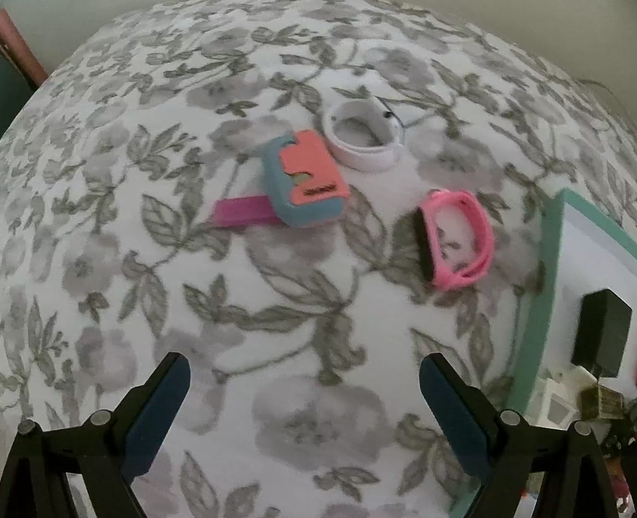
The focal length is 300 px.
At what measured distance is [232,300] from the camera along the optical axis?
0.168 metres

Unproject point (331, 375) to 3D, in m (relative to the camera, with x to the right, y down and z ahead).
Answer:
(0.008, 0.063, 0.152)

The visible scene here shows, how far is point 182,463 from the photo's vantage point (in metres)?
0.135

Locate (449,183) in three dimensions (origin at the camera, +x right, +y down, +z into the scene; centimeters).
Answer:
(9.1, -5.3, 18.6)

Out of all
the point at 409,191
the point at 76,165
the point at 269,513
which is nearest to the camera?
the point at 269,513

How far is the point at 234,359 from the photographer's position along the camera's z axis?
156 mm

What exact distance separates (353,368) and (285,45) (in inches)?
12.07

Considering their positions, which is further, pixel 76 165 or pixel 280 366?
pixel 76 165

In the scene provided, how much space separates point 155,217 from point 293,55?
204mm

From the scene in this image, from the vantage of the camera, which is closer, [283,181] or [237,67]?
[283,181]

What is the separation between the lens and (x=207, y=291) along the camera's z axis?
0.559ft

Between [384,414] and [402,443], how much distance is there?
21 millimetres

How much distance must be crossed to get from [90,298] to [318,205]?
7.09 inches

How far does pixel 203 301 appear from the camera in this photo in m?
0.168

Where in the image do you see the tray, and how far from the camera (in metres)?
(554, 241), 0.145 metres

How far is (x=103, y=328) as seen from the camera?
6.47 inches

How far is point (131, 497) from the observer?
1.50 inches

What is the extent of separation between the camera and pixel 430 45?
24.6cm

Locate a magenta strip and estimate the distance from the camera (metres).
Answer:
(242, 211), 0.178 metres
